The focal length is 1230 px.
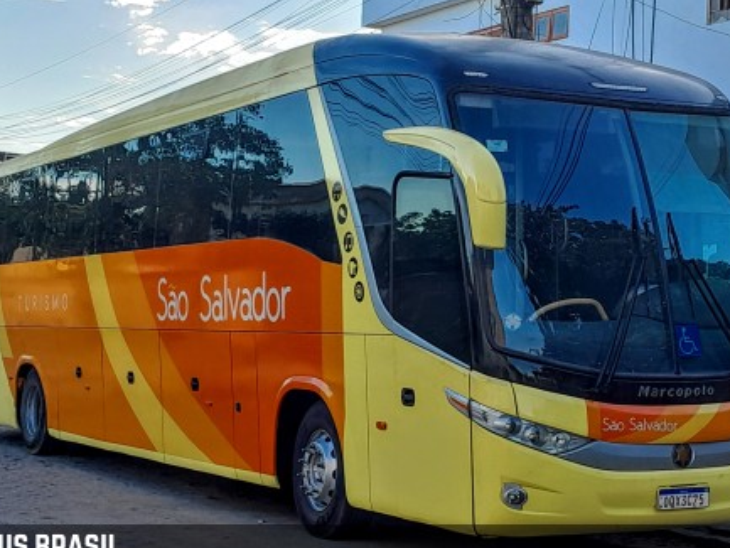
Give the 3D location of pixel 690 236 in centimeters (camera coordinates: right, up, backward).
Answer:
(197, 22, -738)

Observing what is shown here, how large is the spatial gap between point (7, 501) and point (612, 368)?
5.67 metres

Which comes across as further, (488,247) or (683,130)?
(683,130)

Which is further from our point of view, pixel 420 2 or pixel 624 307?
pixel 420 2

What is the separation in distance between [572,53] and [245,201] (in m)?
2.83

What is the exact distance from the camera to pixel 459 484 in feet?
23.2

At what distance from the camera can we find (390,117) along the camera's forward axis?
782cm

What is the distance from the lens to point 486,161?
6533 mm

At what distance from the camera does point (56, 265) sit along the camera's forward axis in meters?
13.3

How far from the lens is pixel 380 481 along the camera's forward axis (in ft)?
25.1

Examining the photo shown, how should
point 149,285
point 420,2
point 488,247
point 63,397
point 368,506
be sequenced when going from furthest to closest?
point 420,2, point 63,397, point 149,285, point 368,506, point 488,247

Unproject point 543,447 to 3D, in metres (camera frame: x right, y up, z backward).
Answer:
(0.99, -0.96, -6.78)

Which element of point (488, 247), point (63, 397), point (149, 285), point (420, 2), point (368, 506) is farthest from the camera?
point (420, 2)

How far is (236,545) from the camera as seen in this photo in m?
8.35

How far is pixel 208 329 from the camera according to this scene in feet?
33.0

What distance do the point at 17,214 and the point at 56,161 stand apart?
4.19 ft

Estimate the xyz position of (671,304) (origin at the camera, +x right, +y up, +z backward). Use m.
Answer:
(1.80, -0.18, -7.16)

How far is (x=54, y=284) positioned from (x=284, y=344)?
208 inches

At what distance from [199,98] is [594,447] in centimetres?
530

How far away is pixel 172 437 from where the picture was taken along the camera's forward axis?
10.8 meters

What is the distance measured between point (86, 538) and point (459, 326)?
126 inches

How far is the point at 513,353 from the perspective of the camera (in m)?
6.86

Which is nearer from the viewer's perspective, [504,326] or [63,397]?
[504,326]
